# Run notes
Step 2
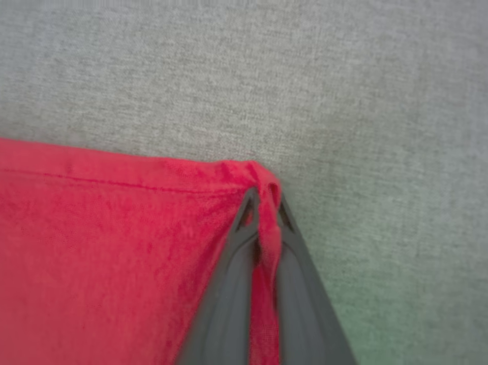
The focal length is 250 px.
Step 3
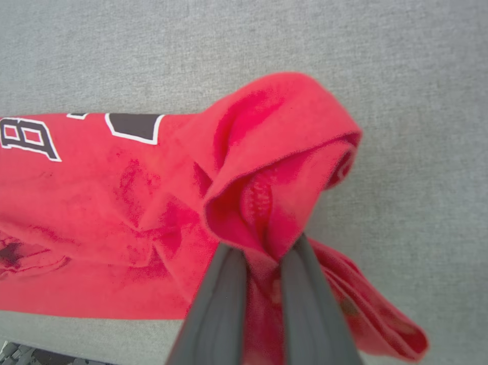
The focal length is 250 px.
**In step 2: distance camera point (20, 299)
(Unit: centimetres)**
9.6 cm

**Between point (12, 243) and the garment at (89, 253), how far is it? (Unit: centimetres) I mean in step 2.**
3.3 cm

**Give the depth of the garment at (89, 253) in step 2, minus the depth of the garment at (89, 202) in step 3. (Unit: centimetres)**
-7.9 cm

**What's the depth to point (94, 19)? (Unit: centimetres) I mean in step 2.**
11.2 cm

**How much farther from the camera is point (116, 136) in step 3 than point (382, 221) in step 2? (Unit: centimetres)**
7.9 cm

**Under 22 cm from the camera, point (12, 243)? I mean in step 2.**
Yes

